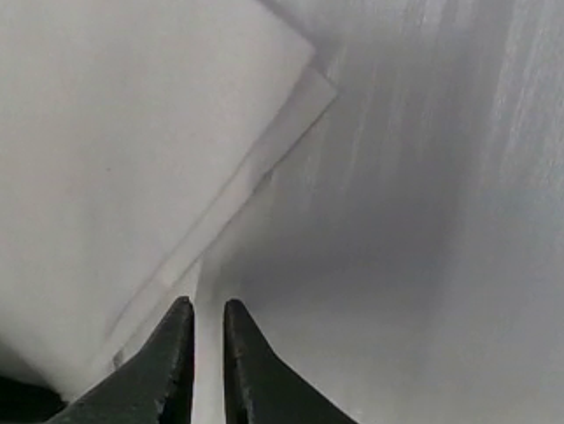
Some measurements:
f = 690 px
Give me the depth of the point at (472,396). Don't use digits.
fourteen centimetres
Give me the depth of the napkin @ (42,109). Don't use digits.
fifteen centimetres
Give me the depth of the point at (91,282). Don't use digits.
sixteen centimetres
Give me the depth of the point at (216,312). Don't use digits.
fifteen centimetres
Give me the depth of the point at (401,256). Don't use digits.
fourteen centimetres
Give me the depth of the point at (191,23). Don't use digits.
thirteen centimetres
